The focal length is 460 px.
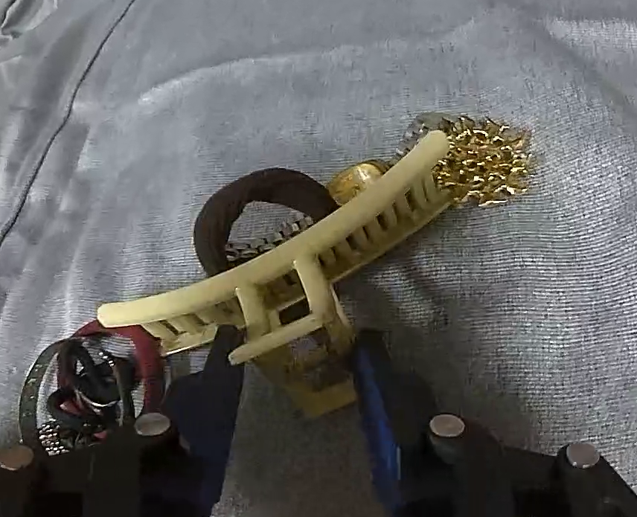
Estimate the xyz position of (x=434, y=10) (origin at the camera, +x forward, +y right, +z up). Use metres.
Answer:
(0.196, 0.059, 0.120)

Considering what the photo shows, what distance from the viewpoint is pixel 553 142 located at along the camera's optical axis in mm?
144

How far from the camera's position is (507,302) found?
0.132m

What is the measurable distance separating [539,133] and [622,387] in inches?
3.61

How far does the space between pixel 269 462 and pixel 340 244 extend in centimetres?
7.2

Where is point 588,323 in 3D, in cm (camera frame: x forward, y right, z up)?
(11.9, 8.0, -2.1)

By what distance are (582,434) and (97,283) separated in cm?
19.7

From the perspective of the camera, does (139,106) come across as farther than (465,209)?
Yes

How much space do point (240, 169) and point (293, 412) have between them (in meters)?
0.104

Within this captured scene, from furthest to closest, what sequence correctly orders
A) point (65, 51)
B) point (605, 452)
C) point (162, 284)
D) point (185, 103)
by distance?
point (65, 51)
point (185, 103)
point (162, 284)
point (605, 452)

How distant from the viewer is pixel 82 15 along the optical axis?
0.364 m

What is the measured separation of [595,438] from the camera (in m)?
0.105

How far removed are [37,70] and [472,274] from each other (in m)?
0.377

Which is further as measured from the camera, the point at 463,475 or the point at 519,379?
the point at 519,379

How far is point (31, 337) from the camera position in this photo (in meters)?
0.191

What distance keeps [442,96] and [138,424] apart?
6.18 inches

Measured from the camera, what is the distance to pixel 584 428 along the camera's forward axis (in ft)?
0.353

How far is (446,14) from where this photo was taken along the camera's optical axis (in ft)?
0.626

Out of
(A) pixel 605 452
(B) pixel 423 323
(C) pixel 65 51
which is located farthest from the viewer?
(C) pixel 65 51

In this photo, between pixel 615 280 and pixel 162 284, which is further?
pixel 162 284

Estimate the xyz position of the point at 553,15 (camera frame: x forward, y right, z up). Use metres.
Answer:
(0.168, 0.110, 0.108)

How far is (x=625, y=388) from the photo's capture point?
0.107 meters

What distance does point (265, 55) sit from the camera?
0.223 meters
